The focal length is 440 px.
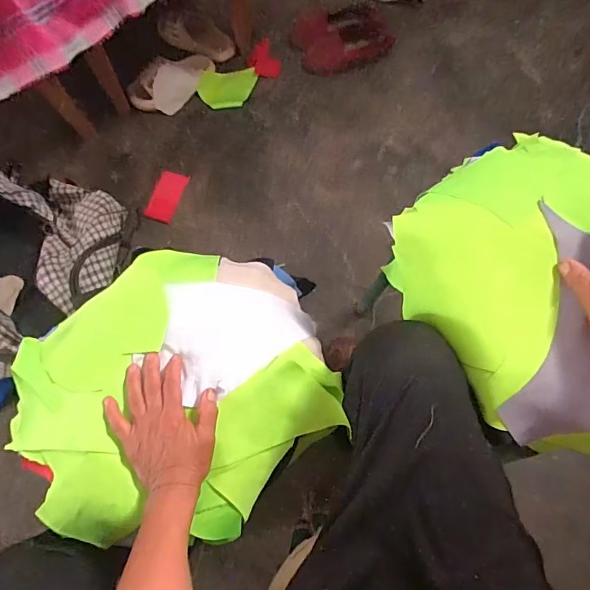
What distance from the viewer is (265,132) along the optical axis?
1.081 m

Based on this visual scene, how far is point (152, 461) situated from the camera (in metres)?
0.483

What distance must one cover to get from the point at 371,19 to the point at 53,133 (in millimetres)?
828

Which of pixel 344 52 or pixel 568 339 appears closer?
pixel 568 339

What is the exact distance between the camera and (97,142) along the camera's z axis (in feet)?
3.432

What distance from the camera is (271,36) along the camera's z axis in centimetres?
112.8

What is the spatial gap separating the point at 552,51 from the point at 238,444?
1205 millimetres

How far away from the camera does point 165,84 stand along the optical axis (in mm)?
1072

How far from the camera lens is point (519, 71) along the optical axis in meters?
1.105

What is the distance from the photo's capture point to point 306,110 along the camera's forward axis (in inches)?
42.87

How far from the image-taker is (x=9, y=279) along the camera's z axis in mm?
944

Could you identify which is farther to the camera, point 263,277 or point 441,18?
point 441,18

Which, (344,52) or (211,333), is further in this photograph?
(344,52)

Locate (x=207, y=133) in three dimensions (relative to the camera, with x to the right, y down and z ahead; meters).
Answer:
(-0.212, -0.394, 1.074)

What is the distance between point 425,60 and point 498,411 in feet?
3.279

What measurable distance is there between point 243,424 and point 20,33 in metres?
0.736

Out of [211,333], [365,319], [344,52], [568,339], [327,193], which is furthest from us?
[344,52]

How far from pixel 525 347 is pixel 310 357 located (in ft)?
0.790

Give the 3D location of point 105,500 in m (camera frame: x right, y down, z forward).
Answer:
(-0.214, 0.232, 0.497)

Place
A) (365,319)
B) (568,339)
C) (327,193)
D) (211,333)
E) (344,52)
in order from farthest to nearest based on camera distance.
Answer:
(344,52), (327,193), (365,319), (211,333), (568,339)

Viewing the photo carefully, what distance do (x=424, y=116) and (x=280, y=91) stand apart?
0.361 meters

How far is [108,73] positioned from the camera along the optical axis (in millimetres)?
1002

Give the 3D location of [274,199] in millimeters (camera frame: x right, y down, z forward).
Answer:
(-46, -222, 1023)
